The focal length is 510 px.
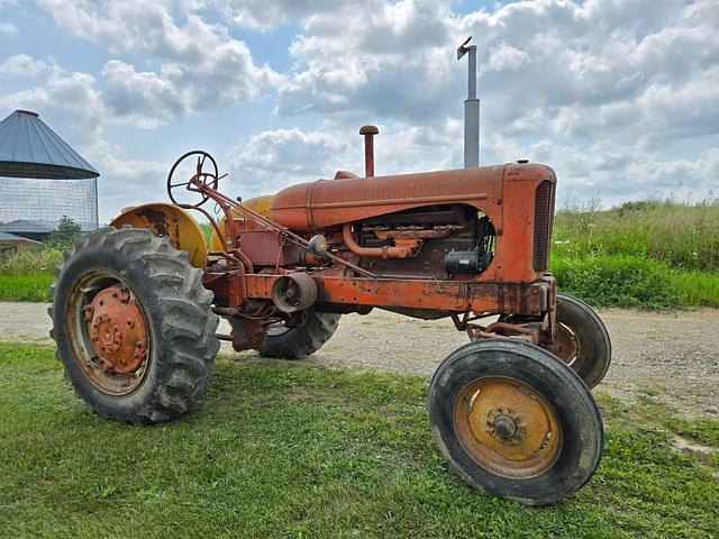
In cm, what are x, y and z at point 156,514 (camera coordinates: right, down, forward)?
(-92, 111, 233)

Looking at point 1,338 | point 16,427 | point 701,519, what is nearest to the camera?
point 701,519

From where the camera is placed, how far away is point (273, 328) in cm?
522

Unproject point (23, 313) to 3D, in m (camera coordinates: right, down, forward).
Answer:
(-5.70, 0.75, 8.73)

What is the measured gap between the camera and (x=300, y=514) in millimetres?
2324

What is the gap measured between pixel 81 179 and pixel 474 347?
1676 centimetres

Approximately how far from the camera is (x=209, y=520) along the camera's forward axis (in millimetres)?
2277

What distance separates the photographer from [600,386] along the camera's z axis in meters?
4.22

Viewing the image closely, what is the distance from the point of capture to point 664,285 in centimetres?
779

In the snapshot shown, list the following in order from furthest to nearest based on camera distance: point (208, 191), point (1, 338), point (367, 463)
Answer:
point (1, 338) > point (208, 191) > point (367, 463)

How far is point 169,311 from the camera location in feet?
10.5

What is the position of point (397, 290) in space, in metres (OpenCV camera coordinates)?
(0.24, 0.13, 3.32)

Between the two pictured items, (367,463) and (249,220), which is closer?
(367,463)

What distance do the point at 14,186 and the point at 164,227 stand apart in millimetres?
14082

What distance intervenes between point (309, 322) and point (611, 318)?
14.6 ft

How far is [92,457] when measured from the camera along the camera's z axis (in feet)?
9.53

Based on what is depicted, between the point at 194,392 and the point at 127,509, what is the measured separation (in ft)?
3.05

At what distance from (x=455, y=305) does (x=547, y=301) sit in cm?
54

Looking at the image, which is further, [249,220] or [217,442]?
[249,220]

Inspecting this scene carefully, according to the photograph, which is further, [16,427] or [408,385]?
[408,385]

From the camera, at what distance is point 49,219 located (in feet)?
51.1

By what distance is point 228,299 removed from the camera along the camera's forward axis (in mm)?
4047

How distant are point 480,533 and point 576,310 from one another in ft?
6.89
